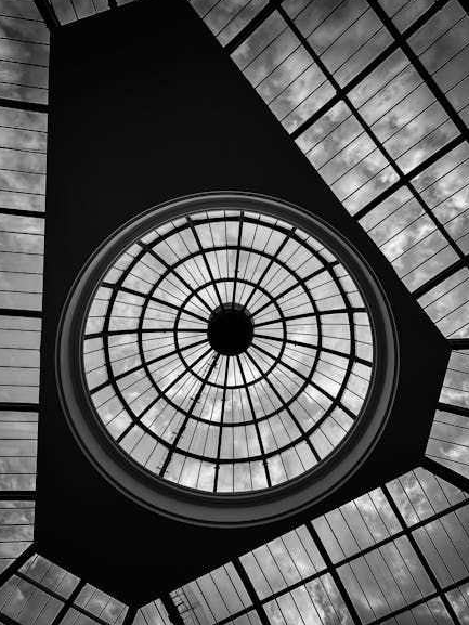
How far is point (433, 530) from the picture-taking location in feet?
67.0

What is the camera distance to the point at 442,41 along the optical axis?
15023mm

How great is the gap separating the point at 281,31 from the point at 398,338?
32.7 feet

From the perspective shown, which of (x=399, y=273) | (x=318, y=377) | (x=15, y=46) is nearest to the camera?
(x=15, y=46)

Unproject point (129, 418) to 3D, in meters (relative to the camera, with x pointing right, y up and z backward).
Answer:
(-3.96, -4.00, -21.46)

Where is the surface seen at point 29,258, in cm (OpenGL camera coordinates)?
(-640, 169, -1792)

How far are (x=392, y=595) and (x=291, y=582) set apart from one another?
3.62 meters

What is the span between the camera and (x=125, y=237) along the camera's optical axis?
18537mm

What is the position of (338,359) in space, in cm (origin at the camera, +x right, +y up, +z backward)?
(391, -176, -2155)

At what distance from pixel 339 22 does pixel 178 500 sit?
1608 centimetres

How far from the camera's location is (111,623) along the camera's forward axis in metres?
20.9

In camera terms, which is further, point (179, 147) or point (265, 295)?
point (265, 295)

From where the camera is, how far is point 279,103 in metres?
16.7

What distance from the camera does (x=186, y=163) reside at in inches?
687

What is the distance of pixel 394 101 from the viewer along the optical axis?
1624 centimetres

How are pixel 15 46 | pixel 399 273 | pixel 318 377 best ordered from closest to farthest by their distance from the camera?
pixel 15 46, pixel 399 273, pixel 318 377

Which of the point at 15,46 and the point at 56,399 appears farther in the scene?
the point at 56,399

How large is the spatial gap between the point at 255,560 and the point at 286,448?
423 cm

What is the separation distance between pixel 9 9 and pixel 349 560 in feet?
67.5

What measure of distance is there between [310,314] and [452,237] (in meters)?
5.98

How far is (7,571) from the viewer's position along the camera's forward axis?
1996cm

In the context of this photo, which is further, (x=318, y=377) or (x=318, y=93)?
(x=318, y=377)

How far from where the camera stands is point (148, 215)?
18.1 m
